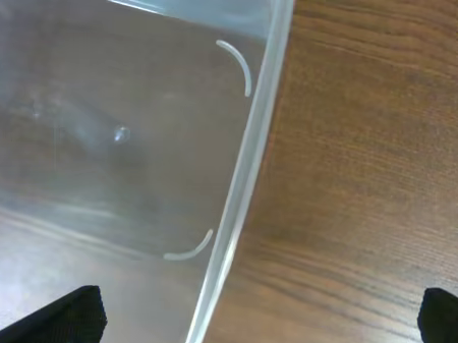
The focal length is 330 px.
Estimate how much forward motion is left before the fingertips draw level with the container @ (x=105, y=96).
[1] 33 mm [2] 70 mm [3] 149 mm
[3] 149 mm
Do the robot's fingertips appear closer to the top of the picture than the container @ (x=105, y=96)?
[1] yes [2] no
[2] no
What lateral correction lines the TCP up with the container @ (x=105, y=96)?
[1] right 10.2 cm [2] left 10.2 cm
[2] left 10.2 cm
